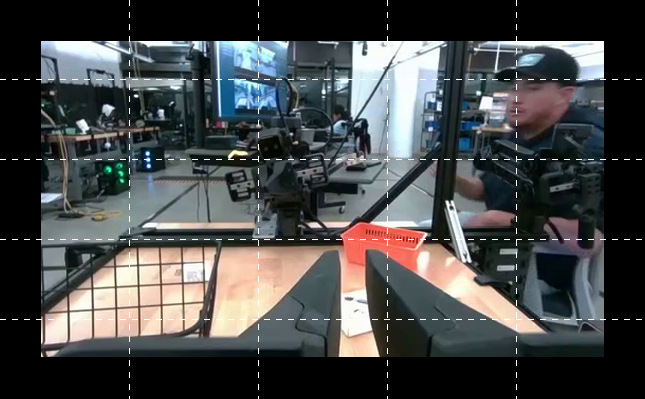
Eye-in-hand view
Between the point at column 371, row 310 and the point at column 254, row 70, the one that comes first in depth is the point at column 371, row 310.
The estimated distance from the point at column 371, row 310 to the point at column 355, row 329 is 0.40 metres.
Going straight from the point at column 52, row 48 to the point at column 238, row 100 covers 4.29 metres.
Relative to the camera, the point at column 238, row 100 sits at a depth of 1.39 metres.
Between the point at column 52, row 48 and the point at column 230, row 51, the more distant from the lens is the point at column 52, row 48.
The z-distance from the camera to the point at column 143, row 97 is 4.62 metres.
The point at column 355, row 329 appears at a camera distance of 0.46 metres.
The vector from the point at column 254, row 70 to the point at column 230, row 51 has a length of 0.19 metres.
